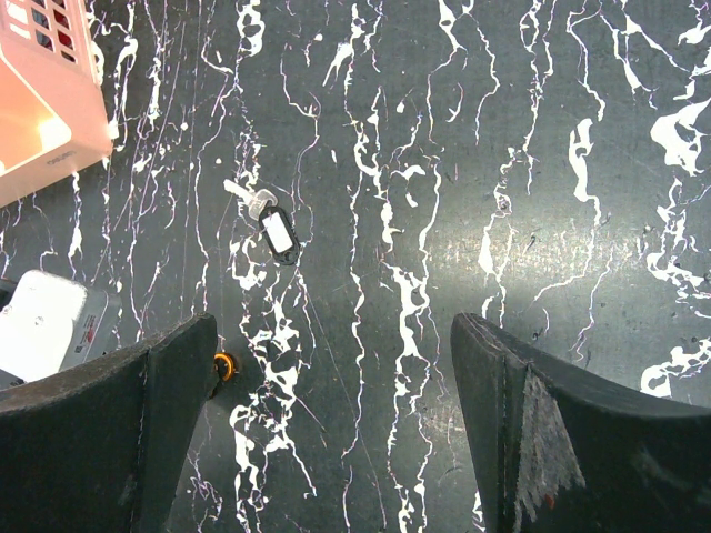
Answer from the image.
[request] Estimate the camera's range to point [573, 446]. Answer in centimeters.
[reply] 7.0 cm, roughly.
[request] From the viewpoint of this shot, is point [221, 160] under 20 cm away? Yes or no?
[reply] No.
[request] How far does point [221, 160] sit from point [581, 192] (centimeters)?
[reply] It comes to 27.0 cm.
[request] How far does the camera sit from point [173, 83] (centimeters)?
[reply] Depth: 37.8 cm.
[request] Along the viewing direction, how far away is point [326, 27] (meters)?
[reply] 0.334 m.
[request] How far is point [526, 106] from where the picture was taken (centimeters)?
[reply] Roughly 28.6 cm.
